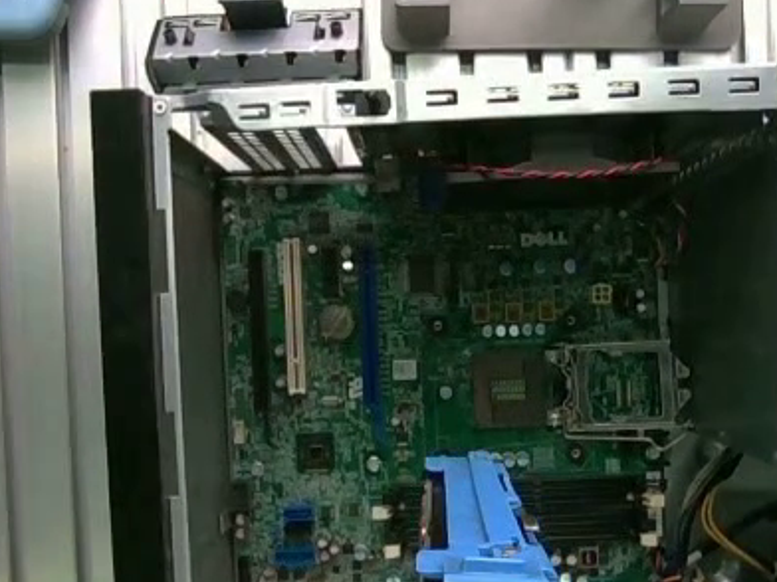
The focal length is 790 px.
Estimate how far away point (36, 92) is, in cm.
45.3
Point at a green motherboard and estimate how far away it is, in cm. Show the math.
Pixel: (407, 329)
Opposite edges: (230, 393), (674, 382)
Apparent size = √((674 − 230)² + (393 − 382)²) = 444 px
True size ≈ 24.4 cm
Depth = focal length × true size / apparent size = 790 × 24.4 / 444 = 43.4 cm
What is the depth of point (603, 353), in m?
0.437
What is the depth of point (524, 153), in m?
0.298
